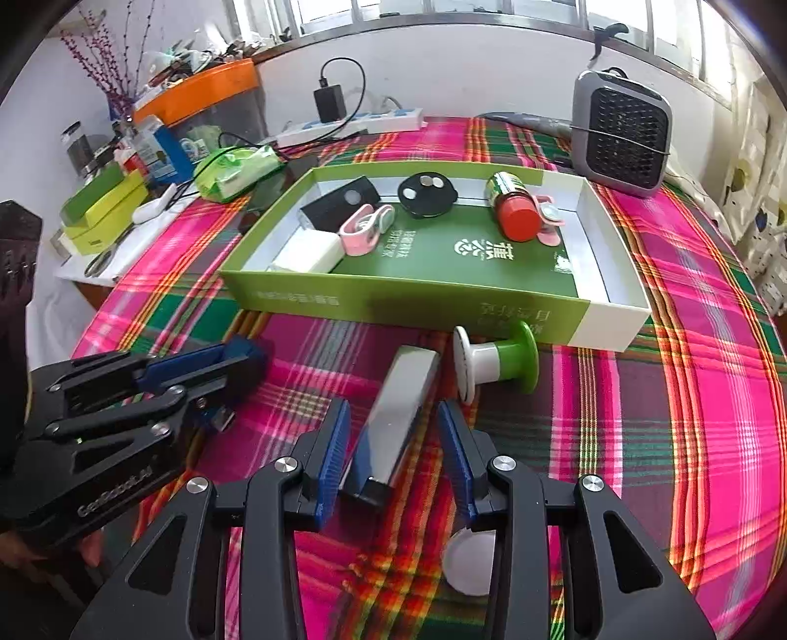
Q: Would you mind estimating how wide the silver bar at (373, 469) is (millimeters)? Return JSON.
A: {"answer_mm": 19}
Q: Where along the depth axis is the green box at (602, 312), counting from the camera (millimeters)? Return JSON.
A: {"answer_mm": 112}
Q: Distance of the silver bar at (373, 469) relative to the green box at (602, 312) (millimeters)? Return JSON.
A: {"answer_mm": 120}
